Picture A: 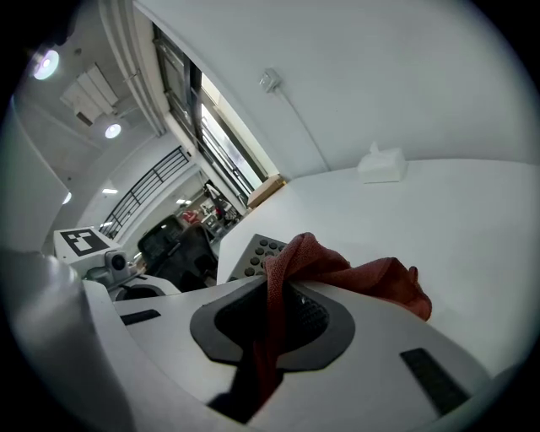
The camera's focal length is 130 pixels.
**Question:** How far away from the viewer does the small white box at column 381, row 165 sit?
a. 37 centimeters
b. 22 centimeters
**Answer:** b. 22 centimeters

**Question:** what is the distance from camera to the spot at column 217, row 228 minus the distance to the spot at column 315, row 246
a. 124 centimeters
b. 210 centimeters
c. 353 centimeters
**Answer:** c. 353 centimeters

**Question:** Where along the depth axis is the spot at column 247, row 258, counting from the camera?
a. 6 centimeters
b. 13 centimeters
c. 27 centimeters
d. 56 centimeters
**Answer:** b. 13 centimeters

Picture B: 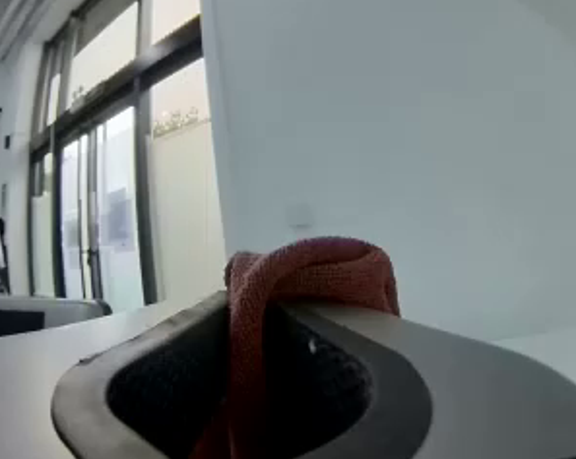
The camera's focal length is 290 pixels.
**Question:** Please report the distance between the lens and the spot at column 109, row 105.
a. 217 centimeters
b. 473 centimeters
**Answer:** a. 217 centimeters

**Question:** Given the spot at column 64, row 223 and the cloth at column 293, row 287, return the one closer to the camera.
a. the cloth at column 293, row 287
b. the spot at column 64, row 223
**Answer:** a. the cloth at column 293, row 287

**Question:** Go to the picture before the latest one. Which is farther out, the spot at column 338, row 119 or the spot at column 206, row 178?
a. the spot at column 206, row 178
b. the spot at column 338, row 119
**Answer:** a. the spot at column 206, row 178

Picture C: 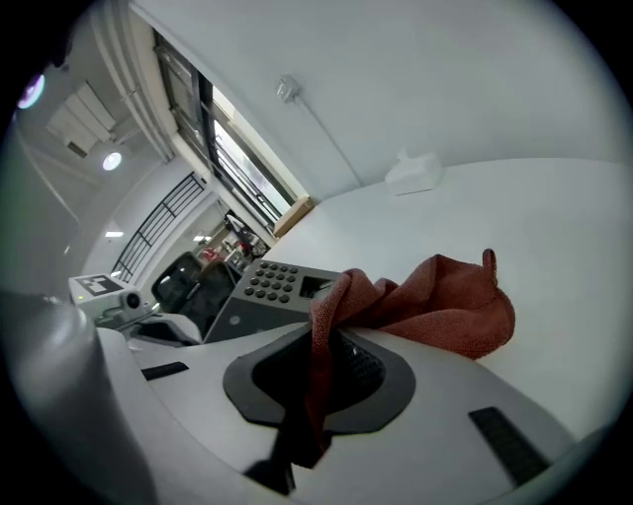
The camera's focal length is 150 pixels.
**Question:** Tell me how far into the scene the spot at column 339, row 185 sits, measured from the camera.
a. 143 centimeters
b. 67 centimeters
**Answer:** b. 67 centimeters

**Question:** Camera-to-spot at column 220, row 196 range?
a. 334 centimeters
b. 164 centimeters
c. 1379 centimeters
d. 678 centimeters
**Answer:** a. 334 centimeters

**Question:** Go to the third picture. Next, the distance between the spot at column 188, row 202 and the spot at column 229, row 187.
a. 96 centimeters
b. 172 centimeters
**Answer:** b. 172 centimeters

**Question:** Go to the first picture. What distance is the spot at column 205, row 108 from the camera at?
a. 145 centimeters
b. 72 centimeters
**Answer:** a. 145 centimeters

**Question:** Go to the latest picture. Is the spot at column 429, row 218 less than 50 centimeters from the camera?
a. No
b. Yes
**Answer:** b. Yes

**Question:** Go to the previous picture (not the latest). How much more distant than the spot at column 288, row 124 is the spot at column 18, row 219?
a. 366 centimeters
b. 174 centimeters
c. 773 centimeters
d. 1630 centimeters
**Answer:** b. 174 centimeters

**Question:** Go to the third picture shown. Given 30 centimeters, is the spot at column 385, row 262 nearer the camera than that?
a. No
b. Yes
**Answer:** b. Yes

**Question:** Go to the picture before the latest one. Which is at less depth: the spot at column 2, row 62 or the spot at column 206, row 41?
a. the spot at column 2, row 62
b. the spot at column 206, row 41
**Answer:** b. the spot at column 206, row 41

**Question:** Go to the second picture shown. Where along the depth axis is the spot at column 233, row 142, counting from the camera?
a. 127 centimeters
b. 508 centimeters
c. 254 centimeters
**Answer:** a. 127 centimeters

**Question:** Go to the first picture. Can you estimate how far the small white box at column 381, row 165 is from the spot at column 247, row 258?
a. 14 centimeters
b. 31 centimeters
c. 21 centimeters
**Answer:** b. 31 centimeters

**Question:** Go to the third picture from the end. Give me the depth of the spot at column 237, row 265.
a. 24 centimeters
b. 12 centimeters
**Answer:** b. 12 centimeters

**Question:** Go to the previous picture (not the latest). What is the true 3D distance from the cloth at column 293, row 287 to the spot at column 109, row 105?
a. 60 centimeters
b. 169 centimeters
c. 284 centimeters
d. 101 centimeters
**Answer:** c. 284 centimeters

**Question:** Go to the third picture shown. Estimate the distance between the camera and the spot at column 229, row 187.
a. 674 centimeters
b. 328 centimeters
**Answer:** b. 328 centimeters

